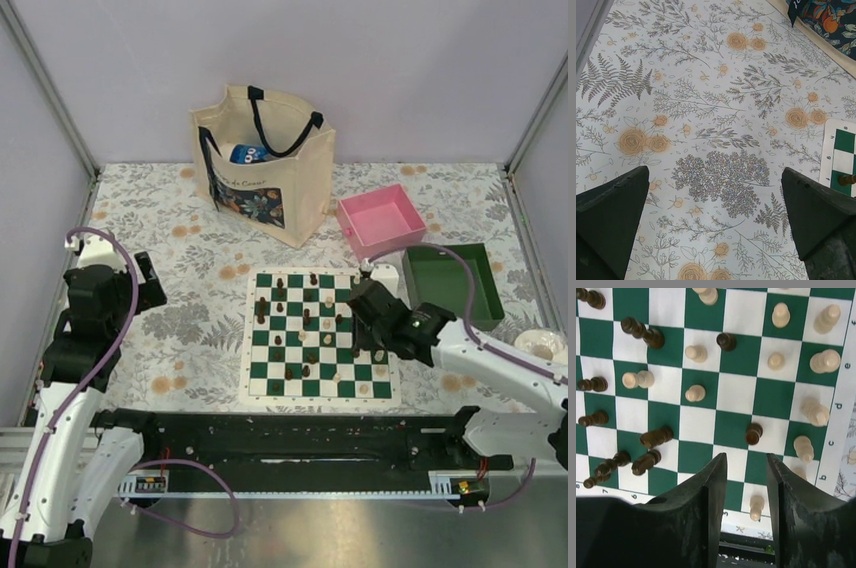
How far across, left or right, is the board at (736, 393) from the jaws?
0.3 in to the left.
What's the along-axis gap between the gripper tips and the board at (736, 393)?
About 3.6 in.
